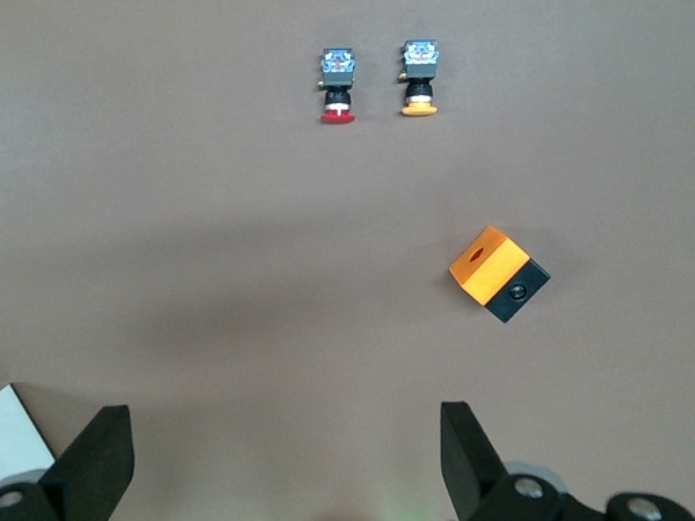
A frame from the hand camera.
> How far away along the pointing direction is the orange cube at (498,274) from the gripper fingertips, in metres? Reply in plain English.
Projected onto the approach axis, the distance from the fingertips to the orange cube at (498,274) comes to 0.386m.
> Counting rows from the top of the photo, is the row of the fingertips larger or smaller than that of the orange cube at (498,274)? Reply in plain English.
The row number is larger for the fingertips.
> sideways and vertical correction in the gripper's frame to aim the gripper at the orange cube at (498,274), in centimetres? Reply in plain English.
To center the orange cube at (498,274) on the tool axis, the gripper moves 20.2cm right and 4.1cm down.
